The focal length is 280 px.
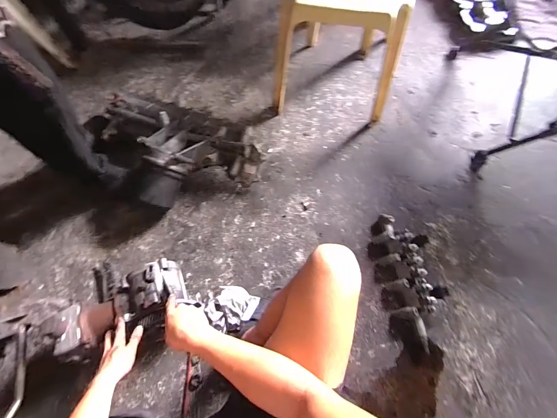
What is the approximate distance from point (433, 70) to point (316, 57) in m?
0.55

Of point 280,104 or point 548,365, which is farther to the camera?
point 280,104

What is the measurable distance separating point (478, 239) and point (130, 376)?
3.831 ft

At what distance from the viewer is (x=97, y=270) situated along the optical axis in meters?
0.93

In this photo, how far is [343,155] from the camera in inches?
42.84

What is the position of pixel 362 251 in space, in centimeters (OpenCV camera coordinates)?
(28.4, 14.5, 94.4)

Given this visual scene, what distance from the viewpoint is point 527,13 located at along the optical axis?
35.30 inches

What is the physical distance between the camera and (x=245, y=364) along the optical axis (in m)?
0.44

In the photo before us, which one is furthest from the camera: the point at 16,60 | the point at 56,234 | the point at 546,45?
the point at 56,234

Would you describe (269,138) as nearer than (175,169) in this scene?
No

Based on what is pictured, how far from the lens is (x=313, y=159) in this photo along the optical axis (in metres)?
1.09

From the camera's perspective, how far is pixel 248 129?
1023 mm

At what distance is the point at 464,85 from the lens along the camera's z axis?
4.234 ft

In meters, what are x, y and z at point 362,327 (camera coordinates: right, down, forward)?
(0.254, 0.357, 0.842)

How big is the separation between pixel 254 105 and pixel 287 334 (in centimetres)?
99.4

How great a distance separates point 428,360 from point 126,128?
50.49 inches

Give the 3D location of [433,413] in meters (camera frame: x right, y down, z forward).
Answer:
(0.416, 0.551, 0.752)

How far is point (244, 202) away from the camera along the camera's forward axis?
101.9cm

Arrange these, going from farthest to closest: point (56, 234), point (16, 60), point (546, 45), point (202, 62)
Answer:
1. point (202, 62)
2. point (56, 234)
3. point (546, 45)
4. point (16, 60)

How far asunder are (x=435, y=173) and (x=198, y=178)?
2.898ft

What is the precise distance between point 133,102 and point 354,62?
3.271 ft

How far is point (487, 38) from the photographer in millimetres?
1230

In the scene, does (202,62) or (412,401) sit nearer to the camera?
(412,401)
